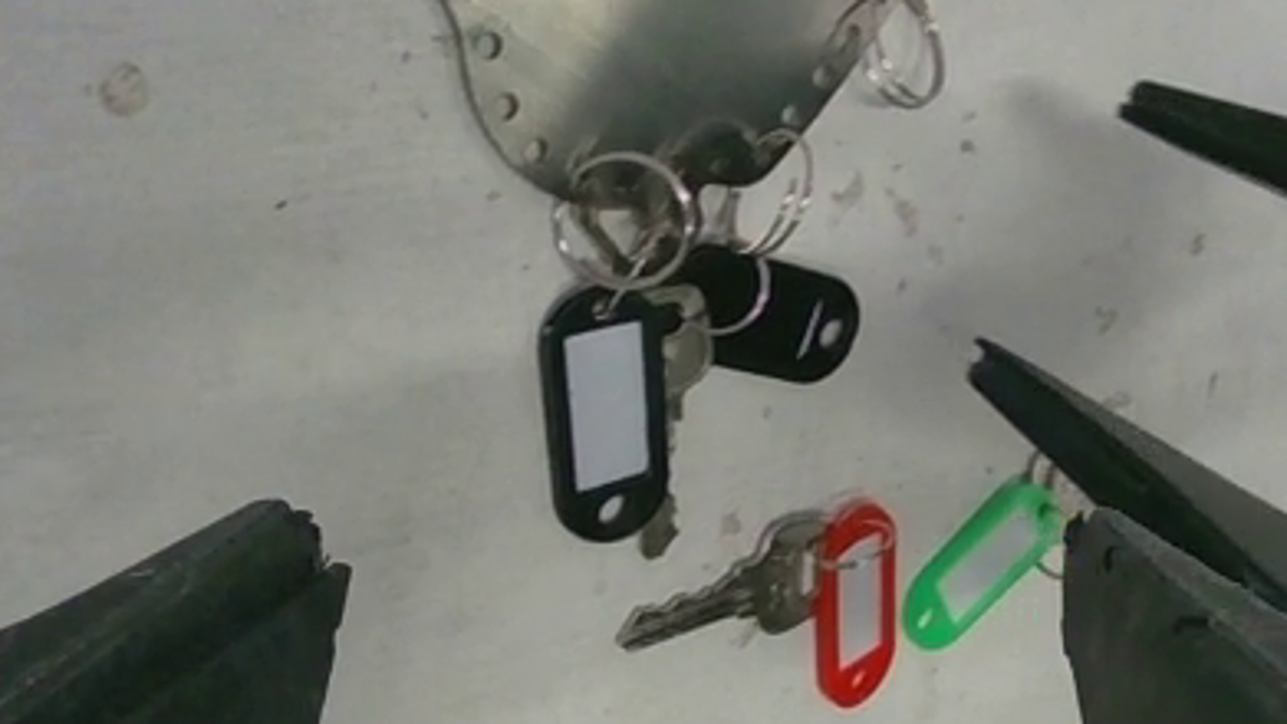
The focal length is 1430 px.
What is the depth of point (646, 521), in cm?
26.3
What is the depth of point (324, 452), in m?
0.220
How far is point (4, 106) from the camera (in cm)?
17.8
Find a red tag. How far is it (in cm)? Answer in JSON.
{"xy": [854, 607], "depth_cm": 30.9}
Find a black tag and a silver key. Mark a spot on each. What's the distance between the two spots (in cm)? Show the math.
Black tag: at (604, 334), depth ~ 24.6 cm
Silver key: at (758, 597), depth ~ 28.9 cm
Offset in the image plane ~ 5.9 cm
Depth offset = 28.9 - 24.6 = 4.3 cm
Straight-line distance = sqrt(offset in the image plane**2 + depth offset**2) = sqrt(5.9**2 + 4.3**2) = 7.3 cm
